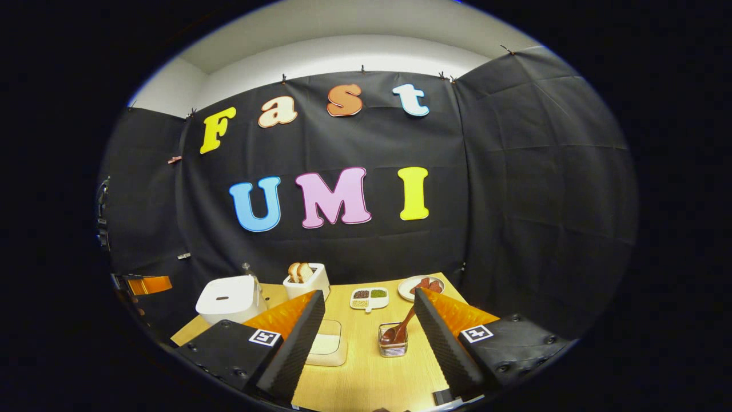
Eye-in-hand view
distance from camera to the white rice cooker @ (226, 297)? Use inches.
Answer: 16.7
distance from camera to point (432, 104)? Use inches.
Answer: 37.0
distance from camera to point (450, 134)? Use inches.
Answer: 38.1
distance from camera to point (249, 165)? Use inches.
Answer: 32.8
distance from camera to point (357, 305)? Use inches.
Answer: 25.5
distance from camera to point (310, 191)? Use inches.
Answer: 35.1
